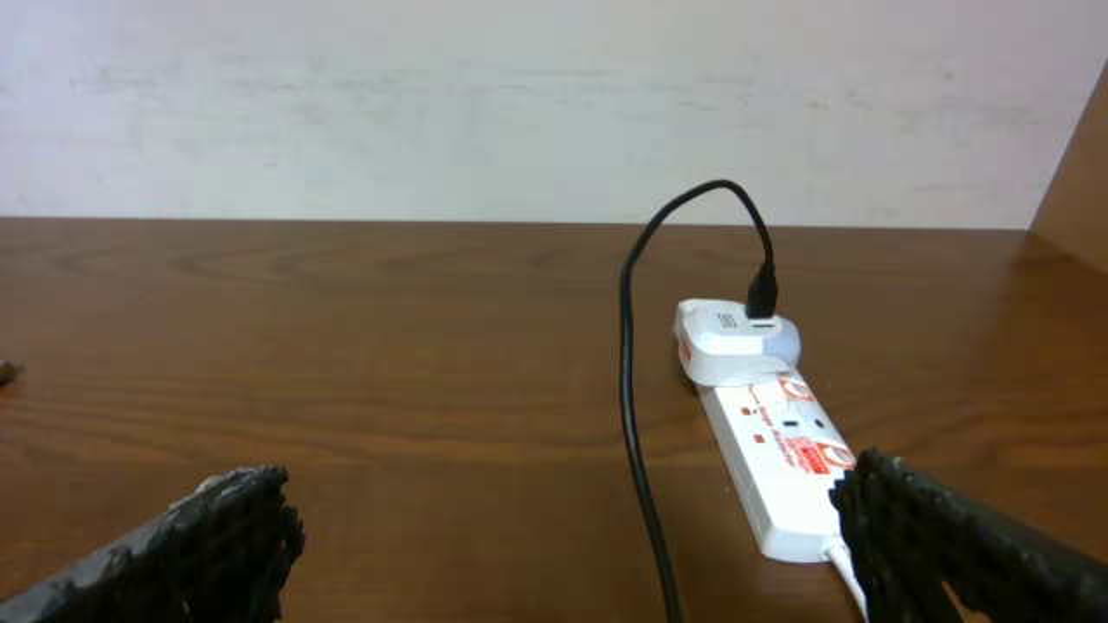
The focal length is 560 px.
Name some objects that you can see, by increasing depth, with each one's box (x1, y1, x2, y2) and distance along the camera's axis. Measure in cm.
1. white power strip: [673, 299, 866, 613]; 29.6 cm
2. black USB cable: [618, 180, 777, 623]; 34.2 cm

